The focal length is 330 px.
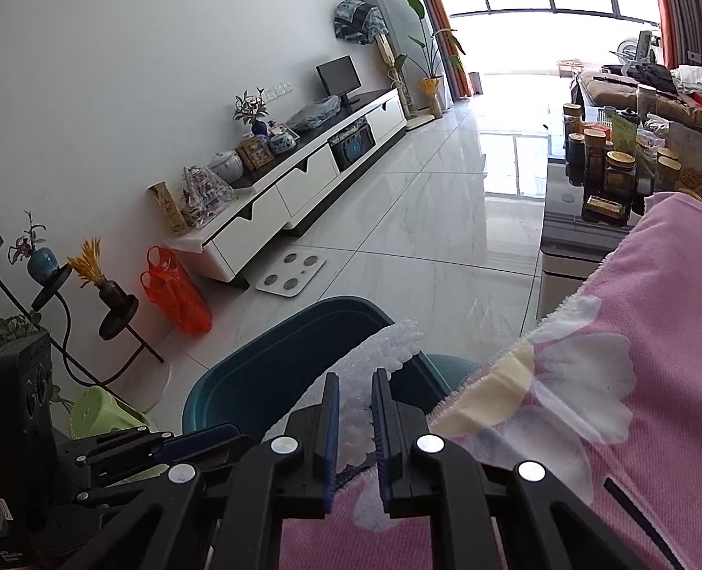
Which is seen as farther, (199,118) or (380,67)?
(380,67)

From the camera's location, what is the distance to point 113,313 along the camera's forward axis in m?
1.165

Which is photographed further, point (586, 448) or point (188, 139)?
point (188, 139)

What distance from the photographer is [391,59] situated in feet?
7.845

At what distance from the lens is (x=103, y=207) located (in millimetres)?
1186

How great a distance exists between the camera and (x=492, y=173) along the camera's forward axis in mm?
1716

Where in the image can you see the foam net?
(382, 354)

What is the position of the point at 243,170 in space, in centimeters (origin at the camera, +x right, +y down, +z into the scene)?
(-57.8, -62.2, 164.7)

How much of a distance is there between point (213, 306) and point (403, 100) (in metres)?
2.315

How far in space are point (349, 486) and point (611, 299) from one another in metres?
0.163

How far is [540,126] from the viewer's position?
6.801ft

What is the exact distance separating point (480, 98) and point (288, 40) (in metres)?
2.126

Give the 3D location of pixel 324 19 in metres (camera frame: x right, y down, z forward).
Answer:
(-0.218, -2.147, 2.028)

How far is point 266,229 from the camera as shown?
1.600m

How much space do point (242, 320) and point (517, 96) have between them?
333.9cm

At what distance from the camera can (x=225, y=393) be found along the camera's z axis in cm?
28.2

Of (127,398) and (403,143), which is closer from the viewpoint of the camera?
(127,398)

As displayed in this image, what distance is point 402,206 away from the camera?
5.591 feet
